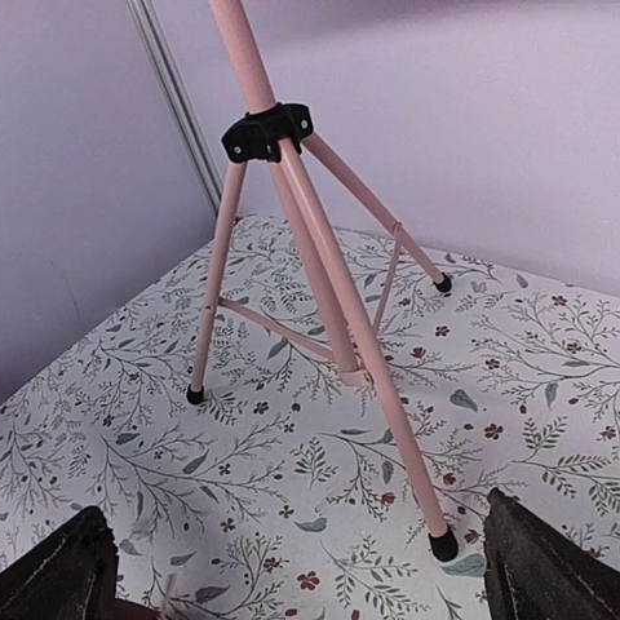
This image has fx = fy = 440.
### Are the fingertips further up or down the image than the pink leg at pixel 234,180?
down

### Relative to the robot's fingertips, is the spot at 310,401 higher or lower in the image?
higher

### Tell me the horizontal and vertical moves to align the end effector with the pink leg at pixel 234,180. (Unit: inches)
left: 1.6, up: 1.6

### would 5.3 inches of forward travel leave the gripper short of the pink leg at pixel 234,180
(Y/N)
Y

